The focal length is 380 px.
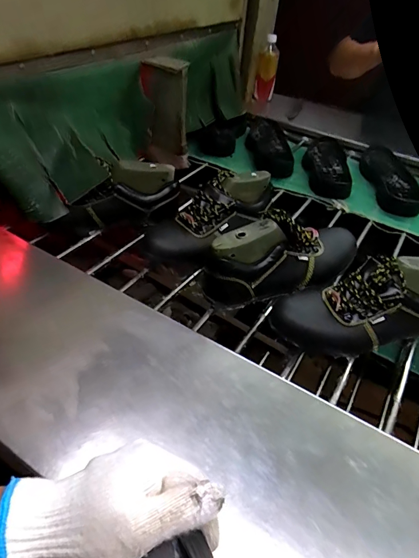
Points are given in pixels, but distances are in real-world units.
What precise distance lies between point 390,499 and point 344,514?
53 mm

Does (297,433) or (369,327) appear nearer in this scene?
(297,433)

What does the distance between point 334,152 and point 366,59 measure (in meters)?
0.250

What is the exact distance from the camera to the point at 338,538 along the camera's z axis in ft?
1.121

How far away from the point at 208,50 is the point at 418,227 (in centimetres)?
69.3

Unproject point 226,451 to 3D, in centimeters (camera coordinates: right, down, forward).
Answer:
(1.8, 18.0, 39.2)

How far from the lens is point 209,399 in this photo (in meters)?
0.432

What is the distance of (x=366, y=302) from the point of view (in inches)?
19.86

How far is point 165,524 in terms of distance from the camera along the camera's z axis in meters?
0.243

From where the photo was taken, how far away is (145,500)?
9.94 inches

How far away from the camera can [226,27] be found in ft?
3.290

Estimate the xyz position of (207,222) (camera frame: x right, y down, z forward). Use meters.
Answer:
(-0.003, -0.096, 0.634)

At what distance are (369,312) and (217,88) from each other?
87.1 centimetres

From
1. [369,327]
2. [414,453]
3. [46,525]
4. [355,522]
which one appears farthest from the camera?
[369,327]

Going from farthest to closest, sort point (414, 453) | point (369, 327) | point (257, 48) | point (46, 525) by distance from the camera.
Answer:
point (257, 48)
point (369, 327)
point (414, 453)
point (46, 525)

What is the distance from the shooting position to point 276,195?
0.876 meters

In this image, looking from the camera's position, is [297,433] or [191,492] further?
[297,433]

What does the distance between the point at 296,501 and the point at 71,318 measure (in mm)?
343

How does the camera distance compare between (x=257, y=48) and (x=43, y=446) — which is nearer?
(x=43, y=446)

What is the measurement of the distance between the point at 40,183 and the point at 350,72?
93.0 cm

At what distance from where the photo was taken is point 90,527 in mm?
240

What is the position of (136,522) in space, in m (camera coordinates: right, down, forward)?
(-0.046, 0.155, 0.239)

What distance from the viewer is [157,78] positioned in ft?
2.495
